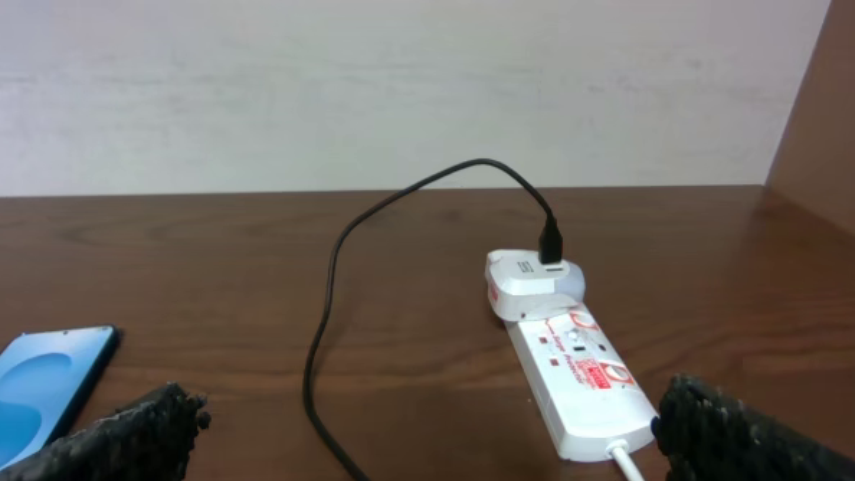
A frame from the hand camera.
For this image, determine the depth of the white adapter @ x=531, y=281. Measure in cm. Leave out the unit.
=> 34.3
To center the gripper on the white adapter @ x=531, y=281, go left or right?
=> right
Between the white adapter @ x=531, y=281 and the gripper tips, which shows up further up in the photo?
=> the white adapter @ x=531, y=281
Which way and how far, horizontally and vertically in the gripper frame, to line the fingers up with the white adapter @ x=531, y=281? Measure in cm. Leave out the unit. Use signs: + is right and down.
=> 8.3, 8.7
